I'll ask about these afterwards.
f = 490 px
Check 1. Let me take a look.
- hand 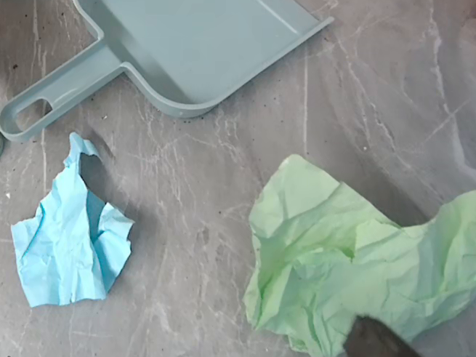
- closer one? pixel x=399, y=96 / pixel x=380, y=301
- Pixel x=380, y=301.
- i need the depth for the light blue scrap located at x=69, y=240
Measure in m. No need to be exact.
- ~0.25 m.
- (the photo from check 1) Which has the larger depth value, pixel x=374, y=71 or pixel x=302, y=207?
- Pixel x=374, y=71.
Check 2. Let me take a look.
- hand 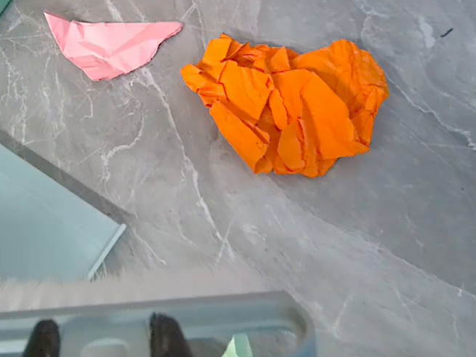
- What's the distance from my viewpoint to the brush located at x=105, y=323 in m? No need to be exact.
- ~0.09 m.
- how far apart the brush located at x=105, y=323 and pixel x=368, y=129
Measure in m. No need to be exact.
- ~0.26 m.
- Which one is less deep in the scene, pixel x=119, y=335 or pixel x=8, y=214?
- Pixel x=119, y=335.
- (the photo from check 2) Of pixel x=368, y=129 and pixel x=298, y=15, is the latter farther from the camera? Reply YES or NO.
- YES.
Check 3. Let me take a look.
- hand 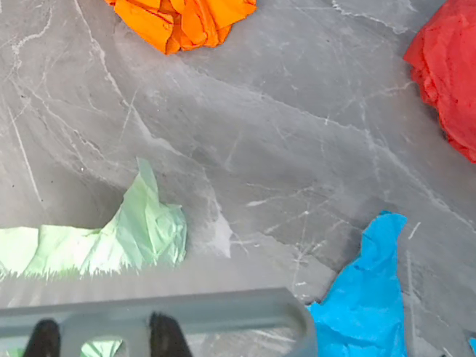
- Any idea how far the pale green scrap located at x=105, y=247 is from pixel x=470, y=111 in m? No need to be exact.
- ~0.23 m.
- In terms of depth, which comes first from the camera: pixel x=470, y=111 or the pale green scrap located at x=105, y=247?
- The pale green scrap located at x=105, y=247.
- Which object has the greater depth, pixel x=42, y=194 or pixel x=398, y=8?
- Pixel x=398, y=8.
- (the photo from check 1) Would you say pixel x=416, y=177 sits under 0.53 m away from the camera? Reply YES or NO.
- YES.
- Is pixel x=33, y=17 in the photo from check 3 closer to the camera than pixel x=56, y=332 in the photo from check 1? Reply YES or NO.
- NO.
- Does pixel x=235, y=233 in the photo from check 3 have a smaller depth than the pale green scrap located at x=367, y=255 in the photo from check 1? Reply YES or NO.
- NO.
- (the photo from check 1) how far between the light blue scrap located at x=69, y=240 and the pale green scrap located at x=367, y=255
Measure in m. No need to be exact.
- ~0.14 m.
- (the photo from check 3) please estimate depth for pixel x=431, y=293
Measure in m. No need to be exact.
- ~0.31 m.
